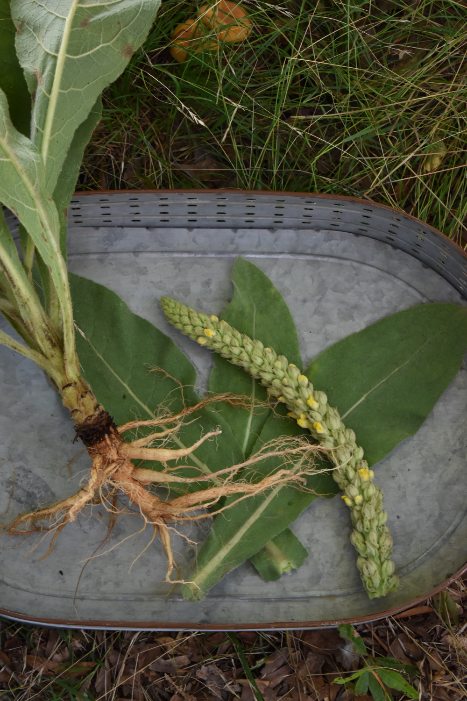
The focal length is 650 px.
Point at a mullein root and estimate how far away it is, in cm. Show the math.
Pixel: (138, 479)
Opposite edges: (10, 524), (312, 458)
Size in pixels = √((312 − 10)² + (524 − 458)²) = 309 px
Real size ≈ 24.0 cm
Depth = focal length × real size / size in pixels = 650 × 24.0 / 309 = 50.5 cm
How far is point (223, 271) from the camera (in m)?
0.564
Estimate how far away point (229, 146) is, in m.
0.597
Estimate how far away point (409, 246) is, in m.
0.562
